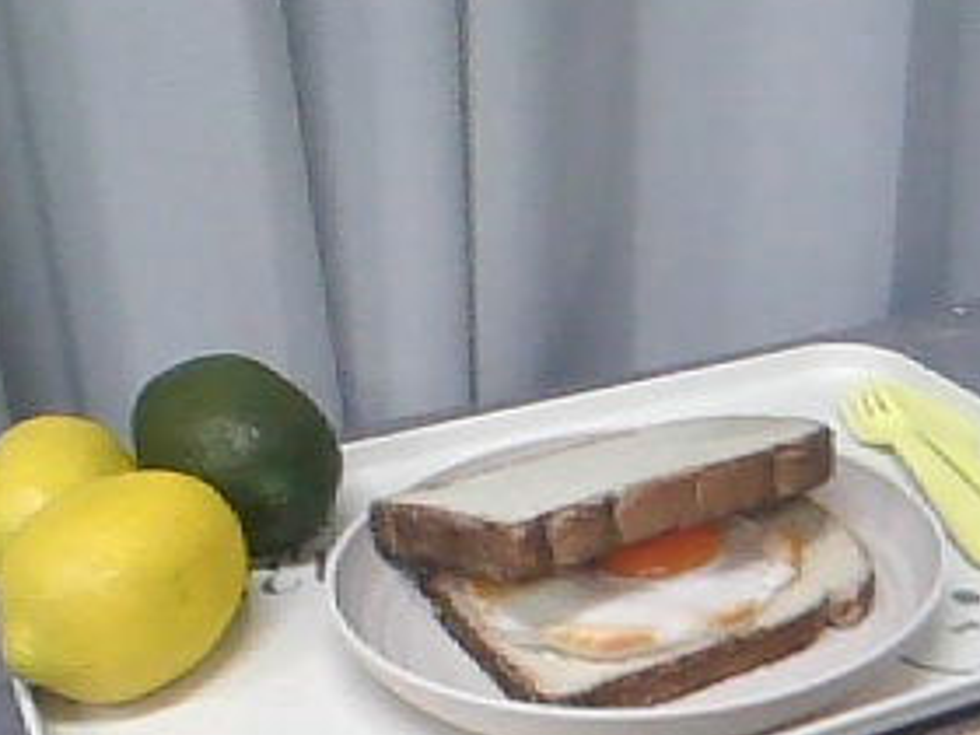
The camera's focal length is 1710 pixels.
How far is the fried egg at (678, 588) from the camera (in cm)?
56.1
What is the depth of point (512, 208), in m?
0.724
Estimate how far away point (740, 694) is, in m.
0.512
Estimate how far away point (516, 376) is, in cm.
76.1
